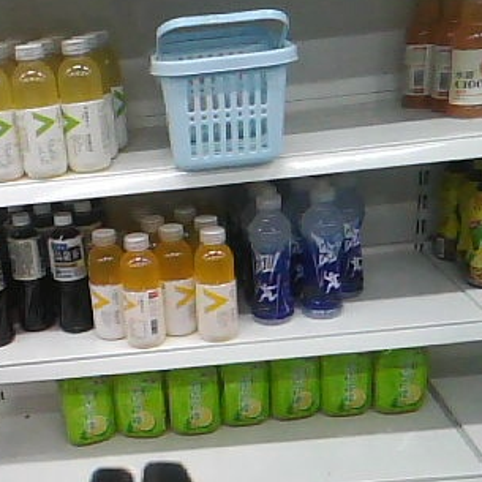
Q1. For a 20 cm opening, is the basket narrow enough?
A1. yes

